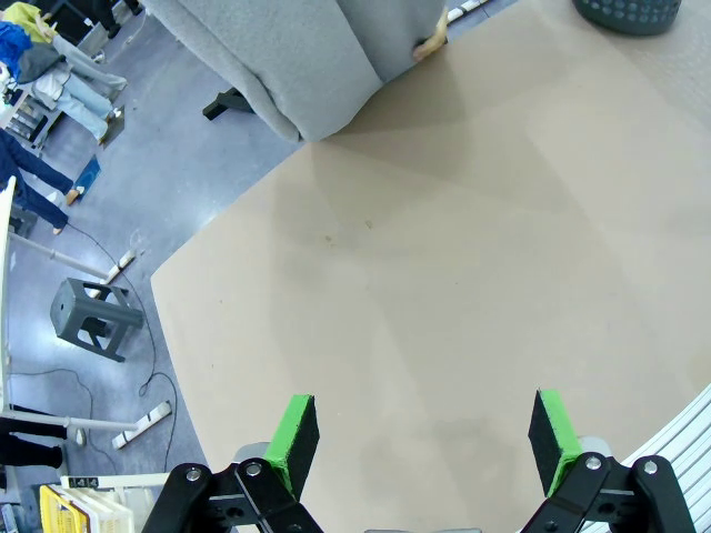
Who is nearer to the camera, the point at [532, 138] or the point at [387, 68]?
point at [532, 138]
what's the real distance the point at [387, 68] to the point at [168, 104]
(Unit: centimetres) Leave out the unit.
247.2
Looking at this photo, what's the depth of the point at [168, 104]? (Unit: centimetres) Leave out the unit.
242.4
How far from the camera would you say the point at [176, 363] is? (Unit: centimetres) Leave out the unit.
57.2
